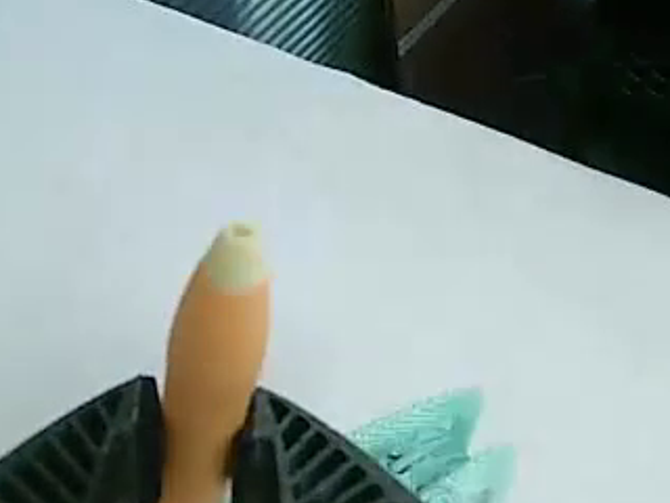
The camera's distance to the surface at (371, 384) comes out to 0.425m.
The surface at (279, 57) has a depth from the camera of 0.560m.
Measured from the camera, the farther of the surface at (218, 38) and the surface at (258, 204) is the surface at (218, 38).
Seen from the camera, the surface at (153, 321) lies at a depth of 0.446m.
Measured from the camera, the surface at (325, 133) is 0.521m away.
